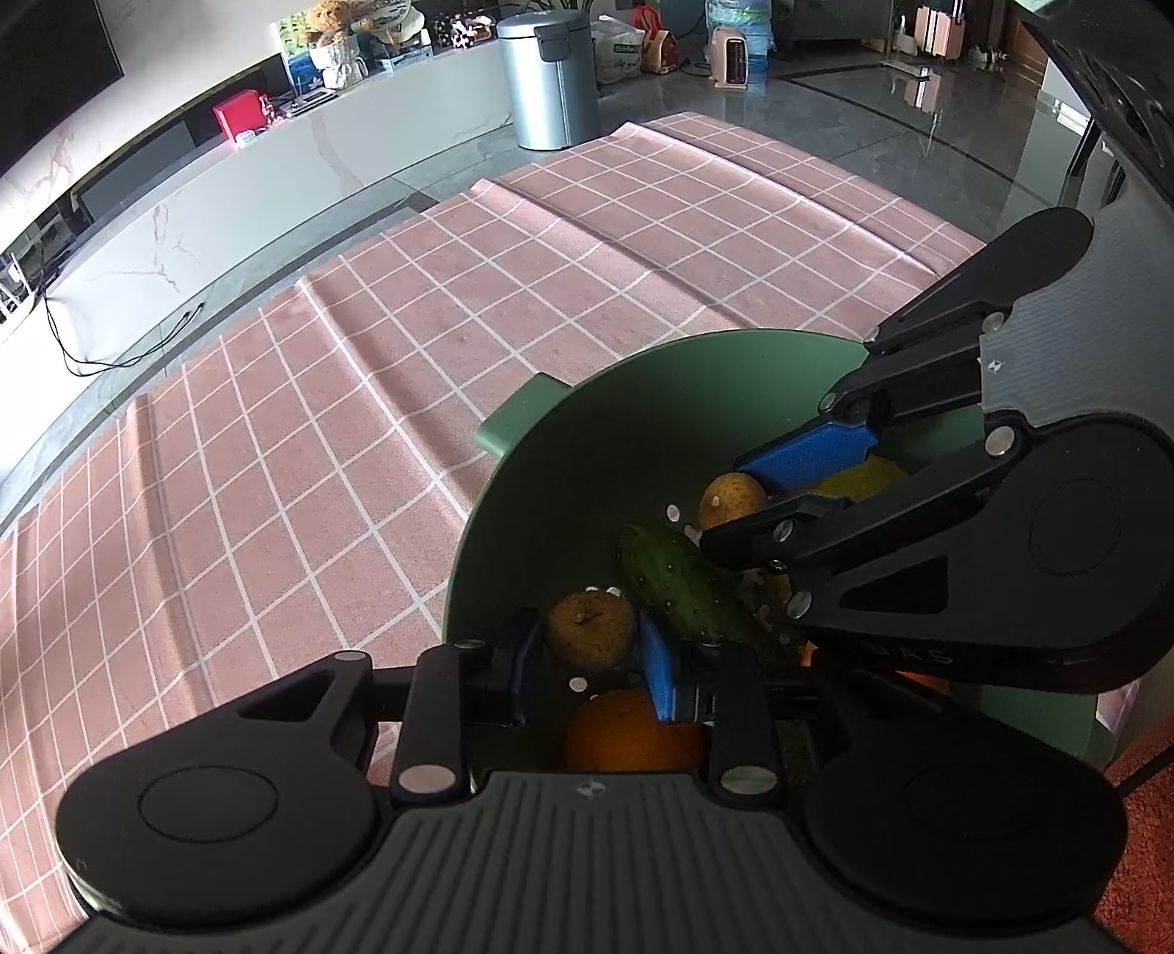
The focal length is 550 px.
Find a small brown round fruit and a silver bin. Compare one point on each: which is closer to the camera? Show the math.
Small brown round fruit: pixel (592, 631), depth ≈ 14.6 cm
Silver bin: pixel (549, 79), depth ≈ 111.1 cm
Compare the depths: 14.6 < 111.1
Closer to the camera: small brown round fruit
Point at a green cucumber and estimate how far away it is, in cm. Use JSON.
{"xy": [674, 580], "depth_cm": 18.2}
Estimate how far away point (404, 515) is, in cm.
24.6
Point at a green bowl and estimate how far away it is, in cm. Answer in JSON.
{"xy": [659, 412], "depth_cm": 18.9}
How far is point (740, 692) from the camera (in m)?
0.083
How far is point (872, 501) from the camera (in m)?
0.107
